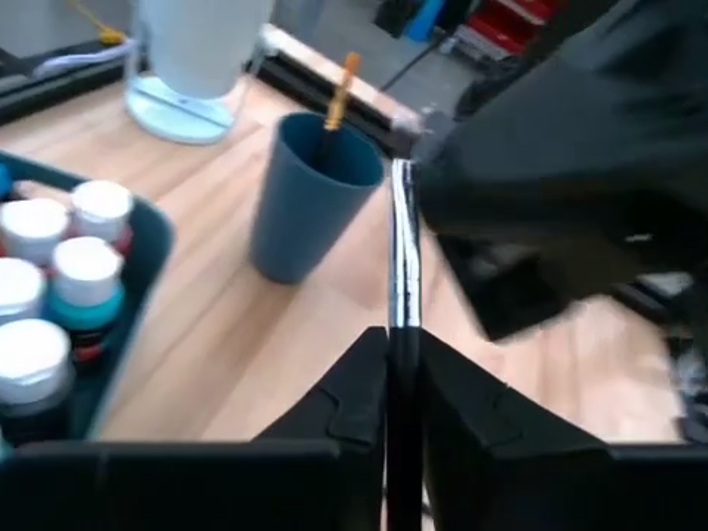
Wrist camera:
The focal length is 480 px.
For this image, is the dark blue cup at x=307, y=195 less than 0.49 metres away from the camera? yes
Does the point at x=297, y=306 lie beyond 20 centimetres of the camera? yes
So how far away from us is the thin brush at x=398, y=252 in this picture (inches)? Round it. 4 inches
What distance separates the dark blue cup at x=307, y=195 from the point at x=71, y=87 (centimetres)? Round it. 27 centimetres
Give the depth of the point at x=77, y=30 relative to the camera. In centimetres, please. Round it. 200 centimetres
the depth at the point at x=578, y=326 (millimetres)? 560 millimetres
